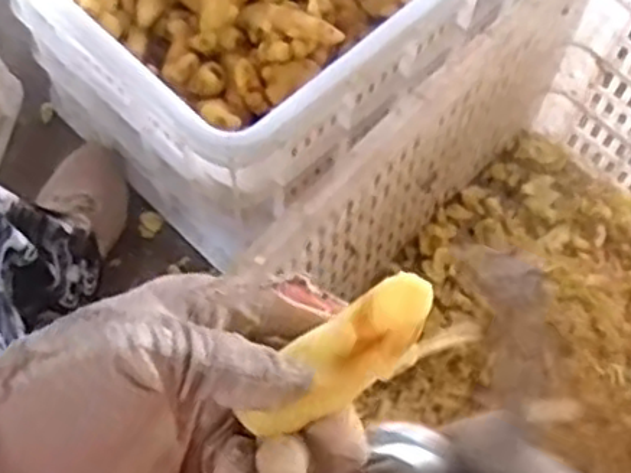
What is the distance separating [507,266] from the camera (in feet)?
3.098

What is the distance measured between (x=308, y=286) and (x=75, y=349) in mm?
90

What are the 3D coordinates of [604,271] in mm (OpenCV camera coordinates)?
(302, 37, 915)

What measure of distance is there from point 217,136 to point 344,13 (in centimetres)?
28.4

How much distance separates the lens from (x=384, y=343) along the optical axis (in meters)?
0.293

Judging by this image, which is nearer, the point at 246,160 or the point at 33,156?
the point at 246,160

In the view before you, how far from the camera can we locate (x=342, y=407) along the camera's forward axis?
0.980 feet

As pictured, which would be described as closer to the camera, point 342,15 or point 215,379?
point 215,379

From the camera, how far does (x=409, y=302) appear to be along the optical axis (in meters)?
0.284

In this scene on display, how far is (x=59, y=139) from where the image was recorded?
110.9cm

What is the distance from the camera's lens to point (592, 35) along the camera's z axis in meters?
0.837

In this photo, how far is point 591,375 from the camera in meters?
0.821

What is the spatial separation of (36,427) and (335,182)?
0.422 m

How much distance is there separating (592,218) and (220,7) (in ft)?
1.503

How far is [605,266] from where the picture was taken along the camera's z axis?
0.922 meters

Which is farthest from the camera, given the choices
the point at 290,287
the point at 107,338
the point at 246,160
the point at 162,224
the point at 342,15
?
the point at 162,224

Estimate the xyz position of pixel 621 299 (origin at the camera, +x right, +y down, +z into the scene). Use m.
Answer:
(0.309, 0.063, 0.882)

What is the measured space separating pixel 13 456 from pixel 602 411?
64.5cm

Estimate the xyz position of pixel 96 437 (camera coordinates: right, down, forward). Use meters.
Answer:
(-0.070, 0.064, 0.280)

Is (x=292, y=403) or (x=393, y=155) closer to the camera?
(x=292, y=403)

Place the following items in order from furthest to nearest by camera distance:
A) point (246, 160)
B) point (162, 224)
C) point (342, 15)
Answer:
point (162, 224) > point (342, 15) > point (246, 160)

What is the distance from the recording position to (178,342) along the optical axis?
27.6 cm

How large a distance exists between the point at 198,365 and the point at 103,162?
77.9 cm
